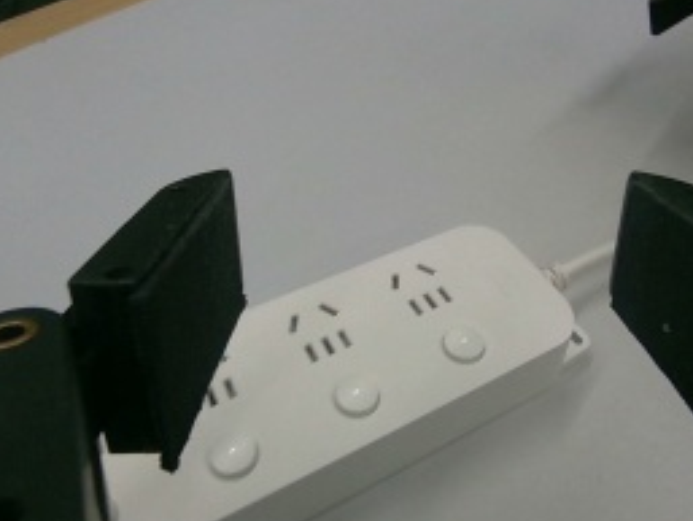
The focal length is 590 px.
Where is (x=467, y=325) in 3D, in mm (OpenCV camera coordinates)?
(44, 23, 210)

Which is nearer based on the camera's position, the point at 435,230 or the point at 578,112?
the point at 435,230

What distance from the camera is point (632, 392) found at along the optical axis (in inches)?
8.70

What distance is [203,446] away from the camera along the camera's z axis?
18.6cm

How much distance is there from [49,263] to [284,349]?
0.14 metres

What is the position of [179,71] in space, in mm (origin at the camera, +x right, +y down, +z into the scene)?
(-114, -130, 406)

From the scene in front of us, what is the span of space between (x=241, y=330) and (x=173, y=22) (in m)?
0.34

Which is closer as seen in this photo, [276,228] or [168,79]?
[276,228]

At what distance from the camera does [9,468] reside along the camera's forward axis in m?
0.06

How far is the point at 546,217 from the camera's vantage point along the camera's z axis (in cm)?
28.9

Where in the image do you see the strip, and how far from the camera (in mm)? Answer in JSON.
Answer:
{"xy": [357, 373], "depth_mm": 199}

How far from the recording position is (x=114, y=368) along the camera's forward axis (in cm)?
7.9

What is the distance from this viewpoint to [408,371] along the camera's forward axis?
20.0 centimetres

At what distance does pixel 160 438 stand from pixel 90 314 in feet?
0.07

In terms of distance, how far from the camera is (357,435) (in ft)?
0.61

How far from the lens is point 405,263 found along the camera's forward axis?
232 millimetres

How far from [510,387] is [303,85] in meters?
0.26
